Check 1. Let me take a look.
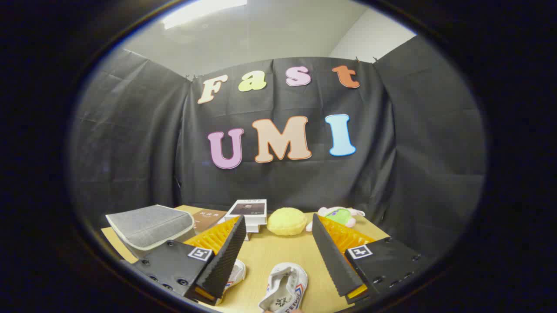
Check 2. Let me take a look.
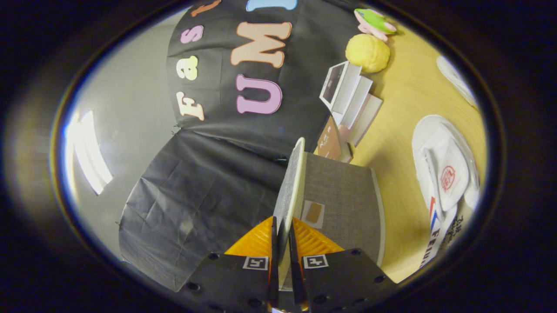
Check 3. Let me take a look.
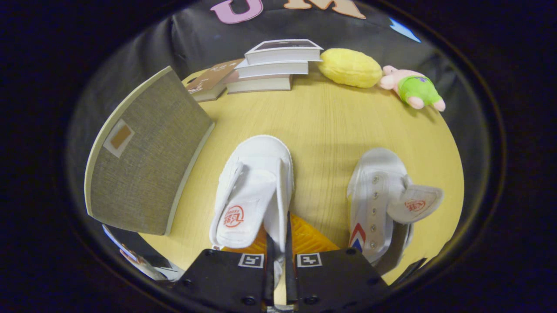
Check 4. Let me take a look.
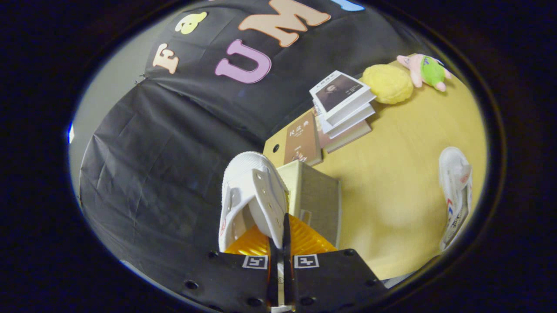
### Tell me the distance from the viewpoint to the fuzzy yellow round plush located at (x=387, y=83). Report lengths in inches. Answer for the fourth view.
Roughly 9.5 inches

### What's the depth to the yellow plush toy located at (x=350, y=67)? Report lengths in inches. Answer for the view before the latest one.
Roughly 8.5 inches

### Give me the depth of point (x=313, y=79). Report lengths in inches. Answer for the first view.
Roughly 34.8 inches

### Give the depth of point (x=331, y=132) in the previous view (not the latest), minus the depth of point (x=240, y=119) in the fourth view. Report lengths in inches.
-30.1 inches

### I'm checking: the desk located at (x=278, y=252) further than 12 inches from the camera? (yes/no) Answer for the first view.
Yes

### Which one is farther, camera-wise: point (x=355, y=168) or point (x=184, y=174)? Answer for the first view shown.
Point (x=184, y=174)

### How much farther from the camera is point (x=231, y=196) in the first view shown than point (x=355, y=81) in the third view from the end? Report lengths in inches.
27.7 inches

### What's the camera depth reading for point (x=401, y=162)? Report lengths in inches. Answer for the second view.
Roughly 7.3 inches

